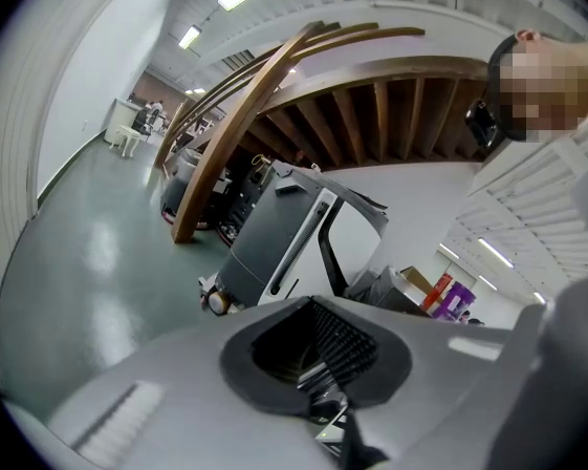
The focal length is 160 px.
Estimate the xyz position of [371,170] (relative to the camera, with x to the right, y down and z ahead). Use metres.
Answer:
(0.949, -0.785, 1.702)

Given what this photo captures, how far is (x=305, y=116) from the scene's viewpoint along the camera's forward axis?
102.2cm

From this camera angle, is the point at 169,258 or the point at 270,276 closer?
the point at 270,276

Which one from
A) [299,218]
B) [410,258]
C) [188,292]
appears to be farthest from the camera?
[410,258]

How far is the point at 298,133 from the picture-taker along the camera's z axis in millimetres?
1353

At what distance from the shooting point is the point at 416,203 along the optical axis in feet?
4.808

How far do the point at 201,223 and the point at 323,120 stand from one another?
1584 mm

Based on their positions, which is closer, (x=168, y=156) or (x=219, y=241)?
(x=219, y=241)

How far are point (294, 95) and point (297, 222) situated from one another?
90.5cm

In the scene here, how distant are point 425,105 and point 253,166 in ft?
5.500

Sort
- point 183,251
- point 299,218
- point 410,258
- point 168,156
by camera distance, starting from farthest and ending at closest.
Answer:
point 168,156 > point 410,258 > point 183,251 > point 299,218

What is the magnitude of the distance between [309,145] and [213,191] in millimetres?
1135

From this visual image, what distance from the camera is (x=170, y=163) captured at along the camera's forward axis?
1.857m

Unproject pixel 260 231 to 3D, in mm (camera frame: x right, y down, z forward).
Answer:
(-170, -18, 795)

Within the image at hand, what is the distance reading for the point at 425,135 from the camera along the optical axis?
40.74 inches

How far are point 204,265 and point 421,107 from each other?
2197 millimetres

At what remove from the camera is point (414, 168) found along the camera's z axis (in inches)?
56.97

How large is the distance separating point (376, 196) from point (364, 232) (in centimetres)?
129.7

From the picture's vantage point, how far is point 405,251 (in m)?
1.539

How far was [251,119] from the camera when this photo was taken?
3.297ft

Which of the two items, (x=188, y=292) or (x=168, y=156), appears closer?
(x=188, y=292)

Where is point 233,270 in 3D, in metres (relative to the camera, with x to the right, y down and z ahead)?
(-0.344, 0.202, 0.870)

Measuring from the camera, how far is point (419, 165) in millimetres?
1413
